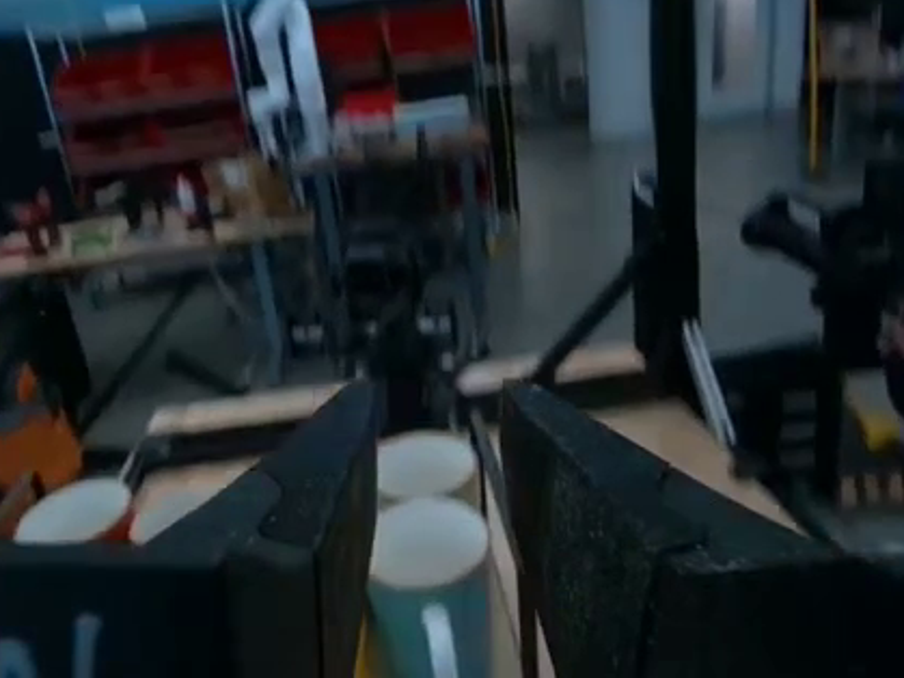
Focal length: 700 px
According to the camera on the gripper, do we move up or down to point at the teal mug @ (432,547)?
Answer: down
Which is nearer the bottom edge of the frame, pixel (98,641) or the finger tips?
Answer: pixel (98,641)
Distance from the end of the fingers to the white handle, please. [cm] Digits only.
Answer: 38.8
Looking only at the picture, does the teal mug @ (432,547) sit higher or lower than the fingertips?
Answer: lower
